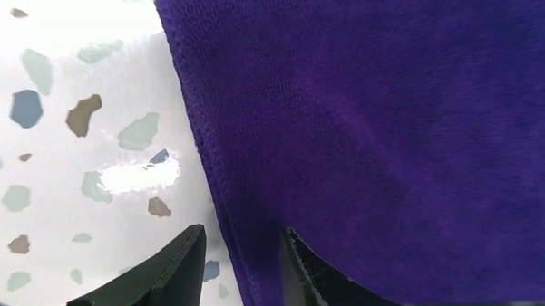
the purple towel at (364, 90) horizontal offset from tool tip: Right 1.9 in
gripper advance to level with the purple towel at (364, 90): 1.4 in
